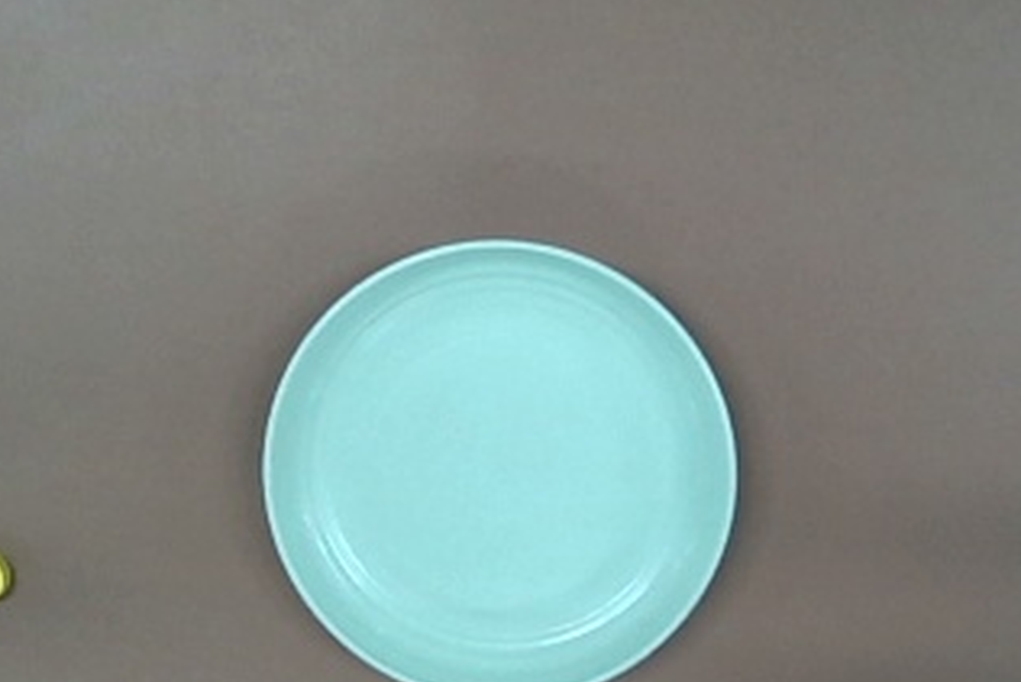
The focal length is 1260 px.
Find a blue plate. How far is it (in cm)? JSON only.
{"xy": [502, 437], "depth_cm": 54.4}
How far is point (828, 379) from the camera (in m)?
0.54
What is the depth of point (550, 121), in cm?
52.2
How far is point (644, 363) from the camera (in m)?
0.53
